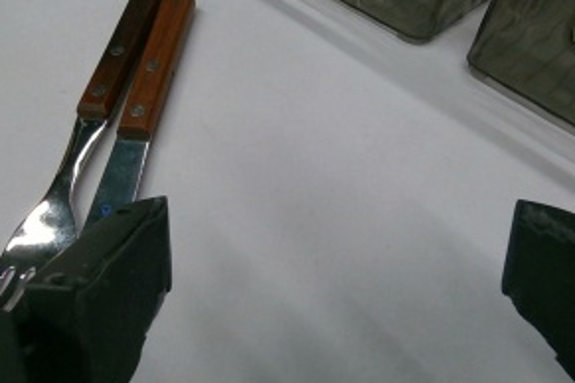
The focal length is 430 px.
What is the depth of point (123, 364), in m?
0.071
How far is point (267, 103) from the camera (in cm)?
18.6
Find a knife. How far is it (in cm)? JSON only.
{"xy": [117, 186], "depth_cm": 15.2}
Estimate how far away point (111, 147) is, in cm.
16.7
